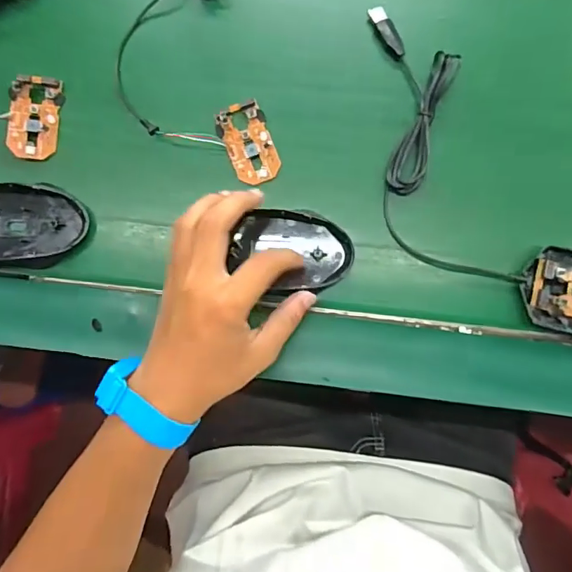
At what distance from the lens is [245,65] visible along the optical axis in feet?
1.393

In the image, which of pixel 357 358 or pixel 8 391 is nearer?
pixel 357 358

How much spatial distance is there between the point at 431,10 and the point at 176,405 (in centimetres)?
64.1

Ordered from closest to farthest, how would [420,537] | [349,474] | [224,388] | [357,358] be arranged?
[224,388] → [357,358] → [420,537] → [349,474]

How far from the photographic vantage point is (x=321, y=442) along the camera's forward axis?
1.635 feet

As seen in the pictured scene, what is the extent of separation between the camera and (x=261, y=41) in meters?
0.416

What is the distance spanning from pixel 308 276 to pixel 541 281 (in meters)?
0.172

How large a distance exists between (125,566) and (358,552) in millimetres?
187

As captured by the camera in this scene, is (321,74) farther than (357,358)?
Yes

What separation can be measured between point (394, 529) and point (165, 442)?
0.221 m

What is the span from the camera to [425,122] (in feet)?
1.177

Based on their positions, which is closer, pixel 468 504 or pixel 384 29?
pixel 384 29

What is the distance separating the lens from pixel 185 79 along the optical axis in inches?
16.38

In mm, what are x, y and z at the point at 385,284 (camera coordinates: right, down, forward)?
(78, -2, 366)

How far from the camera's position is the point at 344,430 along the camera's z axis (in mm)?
500

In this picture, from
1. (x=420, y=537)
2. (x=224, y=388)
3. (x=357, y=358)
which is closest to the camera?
(x=224, y=388)

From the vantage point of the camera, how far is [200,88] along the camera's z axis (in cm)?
42.3

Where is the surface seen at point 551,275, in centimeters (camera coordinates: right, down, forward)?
(19.5, -0.9, 34.5)

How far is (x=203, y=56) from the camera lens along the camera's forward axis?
1.356 feet

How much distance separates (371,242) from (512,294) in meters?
0.111

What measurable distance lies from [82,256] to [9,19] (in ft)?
0.745

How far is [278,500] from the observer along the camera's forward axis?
445mm

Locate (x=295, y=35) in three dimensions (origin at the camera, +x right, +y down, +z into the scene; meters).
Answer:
(0.009, -0.226, 0.415)
